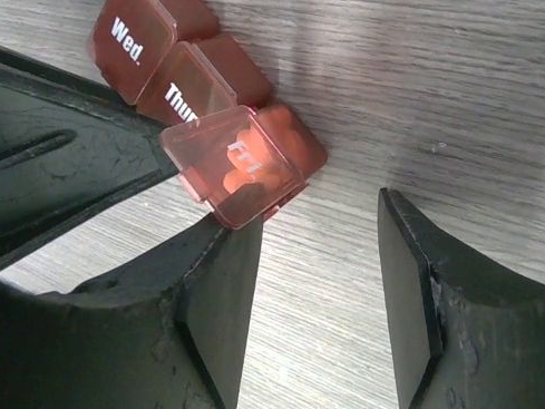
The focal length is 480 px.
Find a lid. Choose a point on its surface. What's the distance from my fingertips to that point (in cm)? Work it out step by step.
Where the fingertips would meet: at (316, 197), depth ≈ 14.9 cm
Lid: at (245, 153), depth ≈ 13.0 cm
Ahead = object depth - fingertip depth = 13.0 - 14.9 = -1.9 cm
Right of the fingertips ≈ -1.9 cm
Down from the fingertips ≈ -1.4 cm
Distance = sqrt(ahead^2 + right^2 + down^2) = sqrt((-1.9)^2 + (-1.9)^2 + (-1.4)^2) = 3.0 cm
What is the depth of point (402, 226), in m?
0.108
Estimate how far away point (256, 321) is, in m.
0.207
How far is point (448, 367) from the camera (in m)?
0.065
